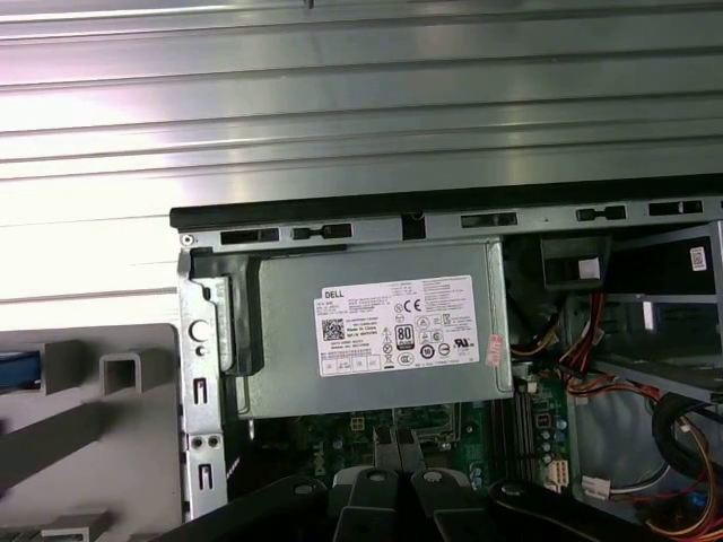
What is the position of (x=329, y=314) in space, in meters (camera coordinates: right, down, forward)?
(-0.015, 0.018, 0.215)

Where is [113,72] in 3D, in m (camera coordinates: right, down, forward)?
(-0.212, -0.175, 0.378)

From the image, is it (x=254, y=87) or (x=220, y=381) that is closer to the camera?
(x=220, y=381)

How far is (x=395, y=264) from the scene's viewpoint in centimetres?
21.7

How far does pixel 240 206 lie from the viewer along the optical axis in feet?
0.677

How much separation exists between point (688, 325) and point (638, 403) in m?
0.076

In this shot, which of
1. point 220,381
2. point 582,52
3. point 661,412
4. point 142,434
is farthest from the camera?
point 582,52

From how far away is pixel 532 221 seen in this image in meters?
0.211

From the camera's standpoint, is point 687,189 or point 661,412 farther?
point 661,412

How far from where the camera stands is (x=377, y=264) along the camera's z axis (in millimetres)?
217

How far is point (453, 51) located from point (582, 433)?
1.123ft

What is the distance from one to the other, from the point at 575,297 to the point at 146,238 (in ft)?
1.177

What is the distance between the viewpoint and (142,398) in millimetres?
362

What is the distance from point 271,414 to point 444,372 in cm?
8.6

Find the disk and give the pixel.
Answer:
(12,369)

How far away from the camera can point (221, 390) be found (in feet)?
0.660

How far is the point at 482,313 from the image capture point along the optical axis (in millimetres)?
218

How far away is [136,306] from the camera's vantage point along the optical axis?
0.370m
